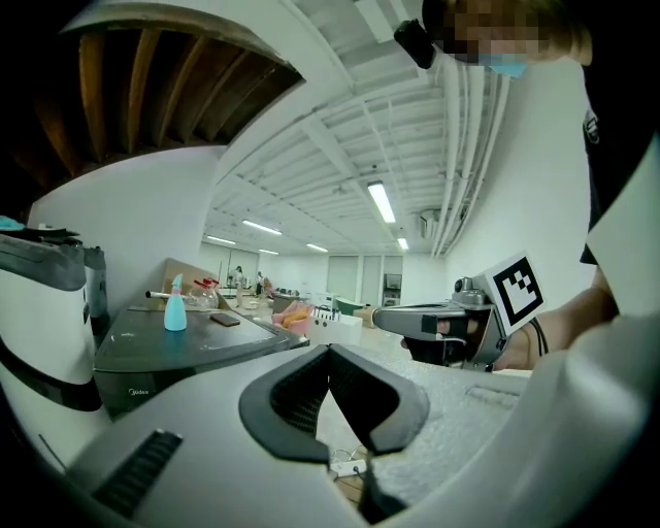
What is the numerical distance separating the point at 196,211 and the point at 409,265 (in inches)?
220.13

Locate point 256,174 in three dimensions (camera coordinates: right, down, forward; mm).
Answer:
(-1197, -1508, 2277)

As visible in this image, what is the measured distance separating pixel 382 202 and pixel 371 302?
12.722ft

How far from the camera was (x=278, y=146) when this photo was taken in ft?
5.460

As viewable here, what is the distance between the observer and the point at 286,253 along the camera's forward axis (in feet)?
20.392

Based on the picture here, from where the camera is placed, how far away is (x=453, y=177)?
1.272 metres

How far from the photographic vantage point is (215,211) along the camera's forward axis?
3767mm

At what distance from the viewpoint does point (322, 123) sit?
4.124ft

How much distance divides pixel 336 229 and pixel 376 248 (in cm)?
161.8

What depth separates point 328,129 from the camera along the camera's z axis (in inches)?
53.69

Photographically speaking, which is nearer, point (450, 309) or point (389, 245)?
point (450, 309)

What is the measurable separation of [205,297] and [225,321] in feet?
1.686

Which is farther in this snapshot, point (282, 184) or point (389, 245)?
point (389, 245)

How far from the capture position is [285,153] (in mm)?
1778

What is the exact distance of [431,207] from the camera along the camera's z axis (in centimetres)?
258.3

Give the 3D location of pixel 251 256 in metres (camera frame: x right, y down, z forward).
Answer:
(-3.094, -0.281, 5.929)
